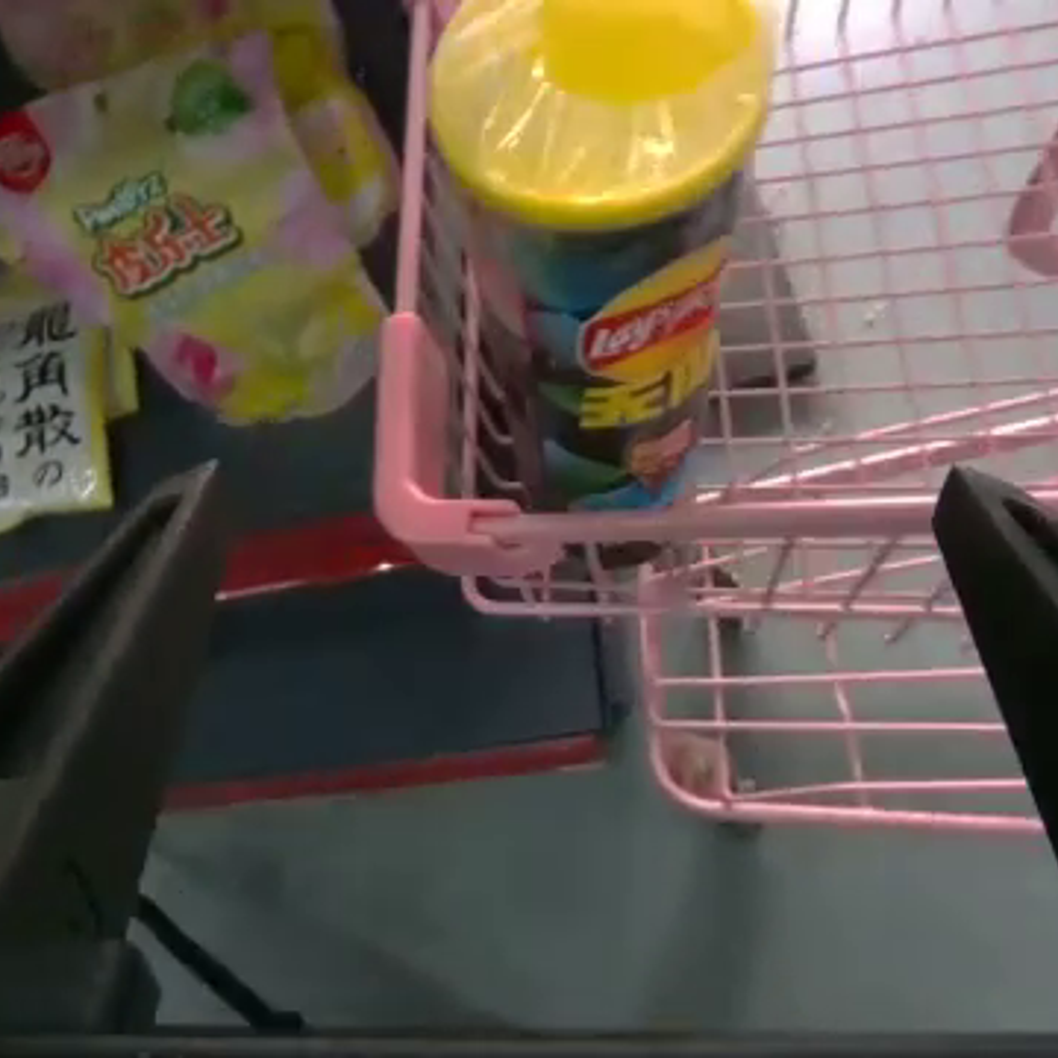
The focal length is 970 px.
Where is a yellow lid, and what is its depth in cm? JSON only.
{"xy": [598, 92], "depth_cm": 18.8}
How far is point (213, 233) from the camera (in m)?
0.465
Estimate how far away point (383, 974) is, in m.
0.945
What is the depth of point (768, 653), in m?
0.944
